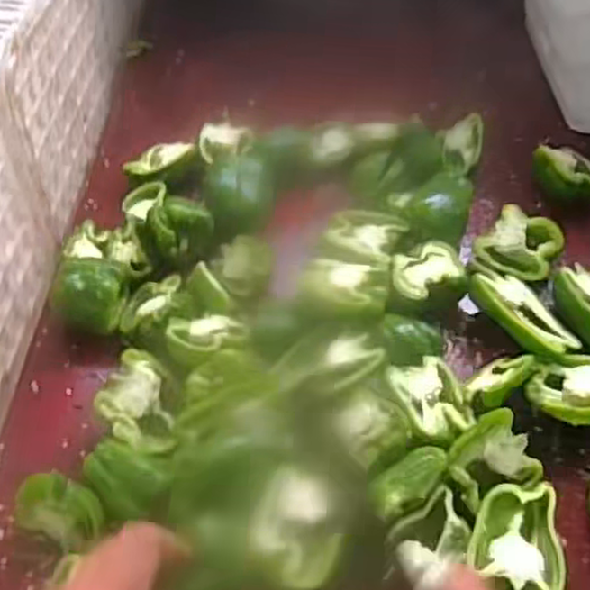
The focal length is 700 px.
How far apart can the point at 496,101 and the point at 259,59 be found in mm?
381

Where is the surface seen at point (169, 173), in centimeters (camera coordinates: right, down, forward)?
(-15.9, -15.5, 89.5)

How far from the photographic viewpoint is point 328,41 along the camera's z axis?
3.672 ft

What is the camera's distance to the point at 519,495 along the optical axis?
0.61 meters

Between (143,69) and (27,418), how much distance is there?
0.61m

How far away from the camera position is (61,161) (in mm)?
896

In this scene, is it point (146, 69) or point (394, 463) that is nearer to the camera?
point (394, 463)

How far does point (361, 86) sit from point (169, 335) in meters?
0.58

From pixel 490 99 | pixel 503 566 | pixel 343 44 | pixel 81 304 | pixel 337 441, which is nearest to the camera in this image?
pixel 503 566

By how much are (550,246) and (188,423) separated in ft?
1.45

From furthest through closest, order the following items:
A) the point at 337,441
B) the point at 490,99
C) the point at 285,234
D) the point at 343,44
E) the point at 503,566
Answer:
1. the point at 343,44
2. the point at 490,99
3. the point at 285,234
4. the point at 337,441
5. the point at 503,566

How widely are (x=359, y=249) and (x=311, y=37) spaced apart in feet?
1.64

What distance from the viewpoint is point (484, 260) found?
0.78 m

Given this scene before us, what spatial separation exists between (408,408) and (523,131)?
1.667 ft

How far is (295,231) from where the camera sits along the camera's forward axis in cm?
86.8

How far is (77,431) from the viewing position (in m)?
0.69

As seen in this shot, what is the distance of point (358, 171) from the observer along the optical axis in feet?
2.94

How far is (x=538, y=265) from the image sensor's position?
0.78 m

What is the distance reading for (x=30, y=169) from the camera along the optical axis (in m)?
0.80

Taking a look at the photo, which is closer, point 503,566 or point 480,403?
point 503,566

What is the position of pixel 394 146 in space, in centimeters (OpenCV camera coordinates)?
(12.8, -19.2, 89.4)

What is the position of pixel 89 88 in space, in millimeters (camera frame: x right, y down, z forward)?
(-289, -291, 993)

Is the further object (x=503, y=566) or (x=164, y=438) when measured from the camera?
(x=164, y=438)
